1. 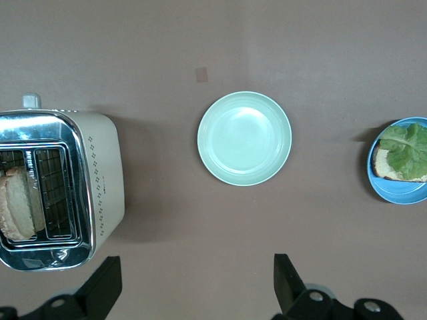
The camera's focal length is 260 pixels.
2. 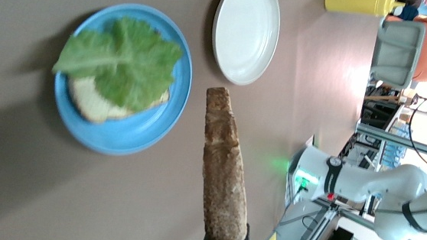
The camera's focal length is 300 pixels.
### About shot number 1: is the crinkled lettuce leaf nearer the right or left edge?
right

